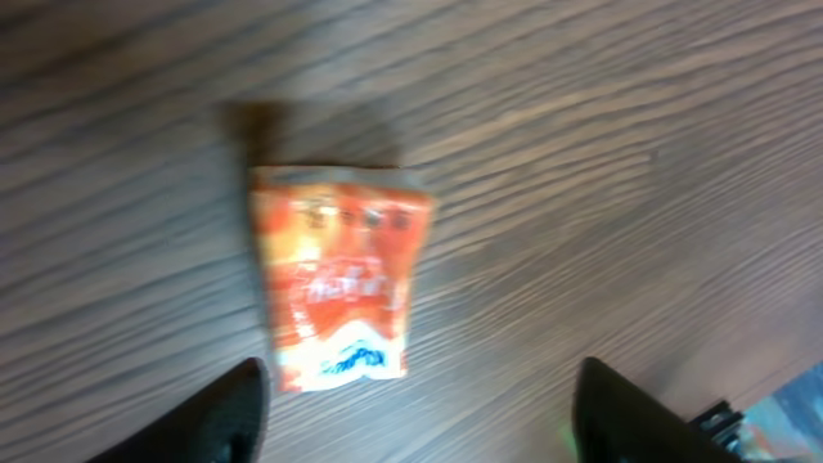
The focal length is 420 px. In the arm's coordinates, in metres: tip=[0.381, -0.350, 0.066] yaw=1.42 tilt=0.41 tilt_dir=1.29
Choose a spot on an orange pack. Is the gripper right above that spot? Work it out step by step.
Orange pack: at (341, 216)
Spot straight below the gripper: (360, 287)
Error right in the image: about -0.003 m
Error up in the image: about 0.023 m
Image right, in the arm's axes = (cos(yaw), sin(yaw)) = (cos(1.42), sin(1.42)) = (0.150, 0.989)
Image up, in the arm's axes = (-sin(yaw), cos(yaw)) = (-0.989, 0.150)
Move = error right * image right + error up * image up = -0.003 * (0.150, 0.989) + 0.023 * (-0.989, 0.150) = (-0.023, 0.000) m
New position = tip + move = (0.381, -0.350) + (-0.023, 0.000) = (0.358, -0.350) m
Distance to move = sqrt((-0.023)^2 + 0.000^2) = 0.023 m
Lined up (within 0.02 m)? 0.023 >= 0.02, so no
